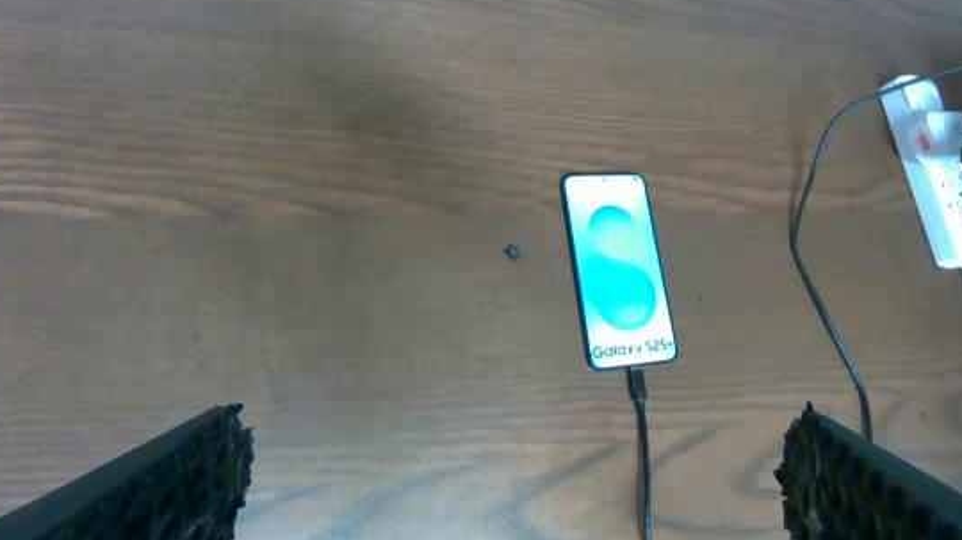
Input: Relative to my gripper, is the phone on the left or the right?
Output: That's right.
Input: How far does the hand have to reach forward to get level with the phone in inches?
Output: It's 13.8 inches.
